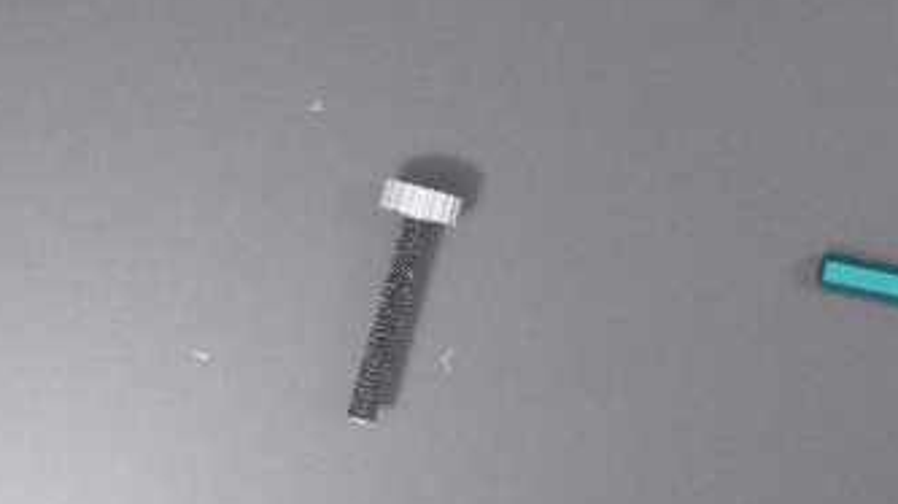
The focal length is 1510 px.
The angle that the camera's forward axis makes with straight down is 2 degrees.
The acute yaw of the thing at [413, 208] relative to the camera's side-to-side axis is 75 degrees.
